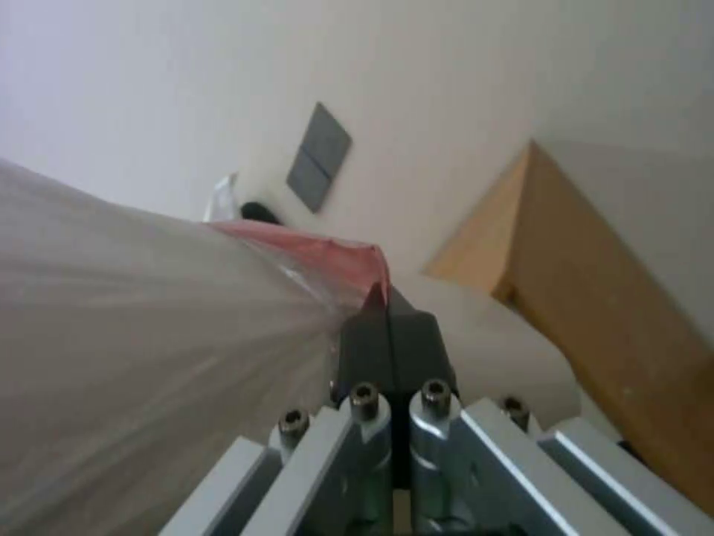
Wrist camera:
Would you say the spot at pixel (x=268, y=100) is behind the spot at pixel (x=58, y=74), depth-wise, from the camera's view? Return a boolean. False
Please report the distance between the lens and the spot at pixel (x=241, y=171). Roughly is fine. 89cm.
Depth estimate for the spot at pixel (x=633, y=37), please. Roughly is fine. 48cm.
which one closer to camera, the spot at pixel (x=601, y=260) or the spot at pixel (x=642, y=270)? The spot at pixel (x=601, y=260).
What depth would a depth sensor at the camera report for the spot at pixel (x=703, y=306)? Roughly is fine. 57cm.
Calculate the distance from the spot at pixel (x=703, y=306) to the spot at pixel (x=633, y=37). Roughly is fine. 34cm.
